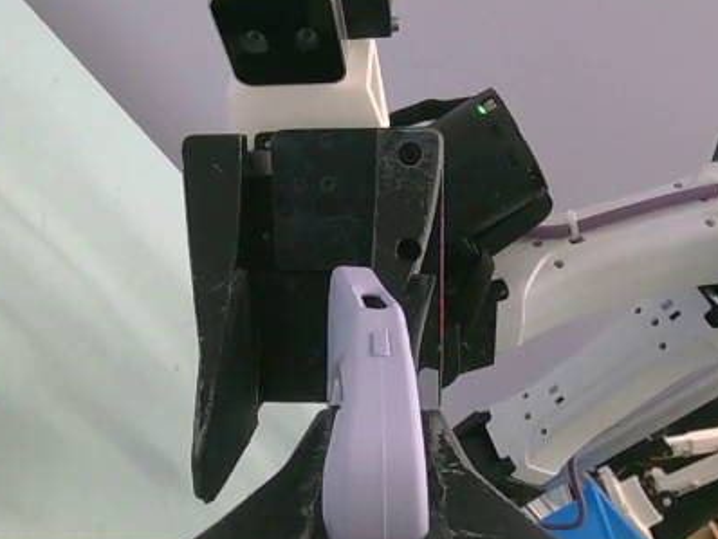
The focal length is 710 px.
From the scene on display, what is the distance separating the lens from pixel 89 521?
373 millimetres

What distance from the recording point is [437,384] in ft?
0.843

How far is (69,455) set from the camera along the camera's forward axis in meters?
0.393

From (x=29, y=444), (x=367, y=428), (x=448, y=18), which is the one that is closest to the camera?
(x=367, y=428)

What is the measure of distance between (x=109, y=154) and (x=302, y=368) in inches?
18.15

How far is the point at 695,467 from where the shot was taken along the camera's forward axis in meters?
1.412

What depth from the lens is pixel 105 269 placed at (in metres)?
0.535

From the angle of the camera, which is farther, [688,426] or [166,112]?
[688,426]

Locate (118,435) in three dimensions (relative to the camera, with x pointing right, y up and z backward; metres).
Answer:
(-0.149, -0.103, -0.434)

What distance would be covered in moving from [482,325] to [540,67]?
0.483m

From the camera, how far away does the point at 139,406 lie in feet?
1.538

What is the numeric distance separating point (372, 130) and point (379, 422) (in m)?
0.167

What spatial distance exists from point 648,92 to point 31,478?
70.5 cm

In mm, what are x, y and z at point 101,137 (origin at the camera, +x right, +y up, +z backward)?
(-233, 118, -661)

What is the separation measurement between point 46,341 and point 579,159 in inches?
23.68

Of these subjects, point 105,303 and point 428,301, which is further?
point 105,303

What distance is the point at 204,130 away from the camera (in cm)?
81.8

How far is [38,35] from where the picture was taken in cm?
68.6

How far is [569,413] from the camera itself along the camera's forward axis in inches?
20.48

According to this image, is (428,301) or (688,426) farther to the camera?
(688,426)

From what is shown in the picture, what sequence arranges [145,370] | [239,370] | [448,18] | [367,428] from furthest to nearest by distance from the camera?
[448,18] → [145,370] → [239,370] → [367,428]

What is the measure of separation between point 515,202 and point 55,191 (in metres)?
0.374

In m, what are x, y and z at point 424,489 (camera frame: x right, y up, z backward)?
(0.009, -0.029, -0.090)
